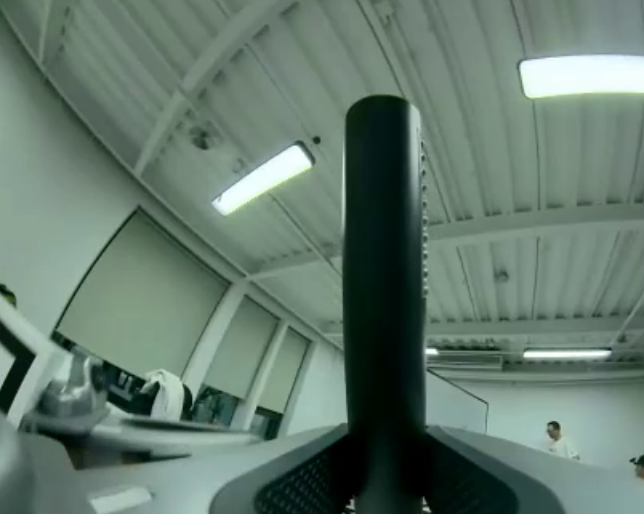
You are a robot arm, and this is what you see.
### Could you figure out which of the surface at (462,221) and the surface at (566,186) is farther away?
The surface at (462,221).

### the depth at the surface at (210,257)?
10.6 ft.

### Give me the range from the camera to the surface at (526,389).
8.3 ft.

### Which is nearer to us in this shot, the surface at (611,309) or the surface at (196,337)?
The surface at (611,309).

### I want to know how far the surface at (588,458) is from the surface at (526,389).
4.9 ft.

### How far is the surface at (611,309) located from the surface at (196,337)?
16.7 ft.

### The surface at (588,458) is how far from the camera?
4.0 ft.

